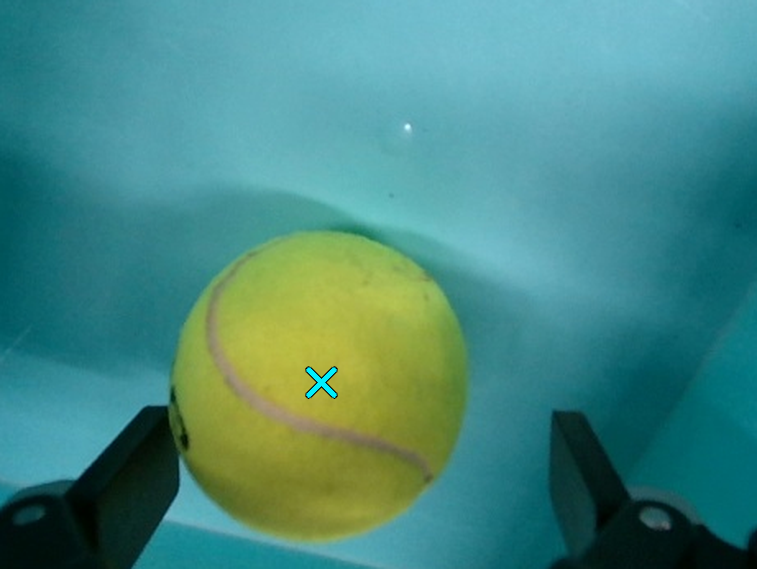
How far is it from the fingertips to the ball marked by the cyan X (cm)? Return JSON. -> {"answer_cm": 4.9}
